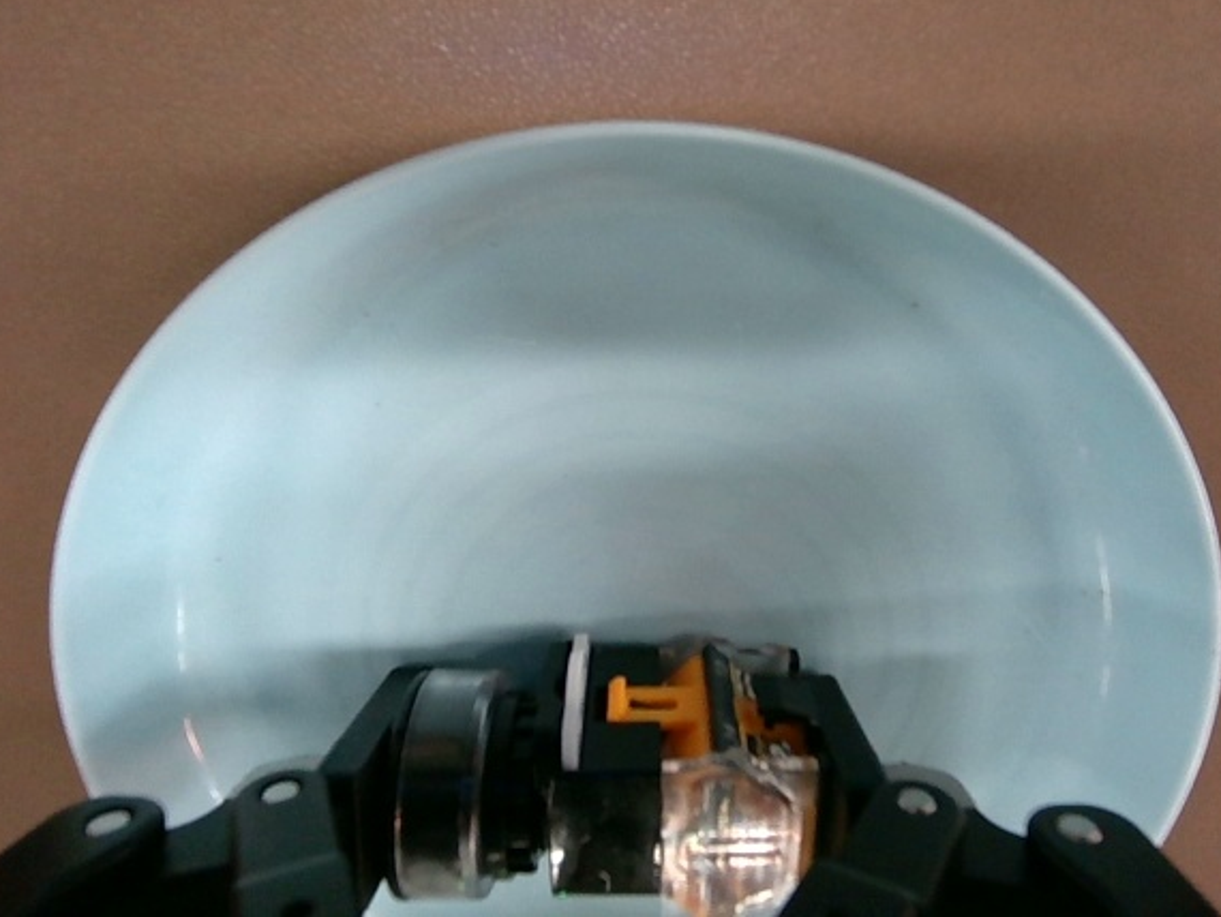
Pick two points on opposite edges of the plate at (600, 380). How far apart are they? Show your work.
Physical span ≈ 16.1 cm
Edge pixels: (80, 465), (1203, 487)
Span in the image = √((1203 − 80)² + (487 − 465)²) = 1123 px
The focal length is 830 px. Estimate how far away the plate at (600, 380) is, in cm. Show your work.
Distance = focal length × physical span / span in the image = 830 × 16.1 / 1123 = 11.9 cm
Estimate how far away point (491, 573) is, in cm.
14.1
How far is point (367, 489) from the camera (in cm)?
13.5
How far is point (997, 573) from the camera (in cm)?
14.2
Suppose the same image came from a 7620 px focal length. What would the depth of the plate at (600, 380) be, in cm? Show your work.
Distance = focal length × physical span / span in the image = 7620 × 16.1 / 1123 = 109.2 cm
